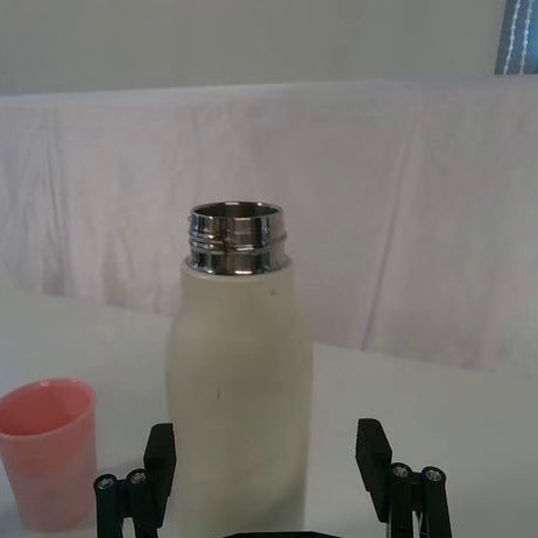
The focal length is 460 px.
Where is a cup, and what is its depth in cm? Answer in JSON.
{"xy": [59, 476], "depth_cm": 29.1}
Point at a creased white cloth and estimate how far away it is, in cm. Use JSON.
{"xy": [450, 206], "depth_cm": 51.9}
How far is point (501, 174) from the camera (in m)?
0.49
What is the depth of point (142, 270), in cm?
72.4
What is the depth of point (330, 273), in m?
0.60
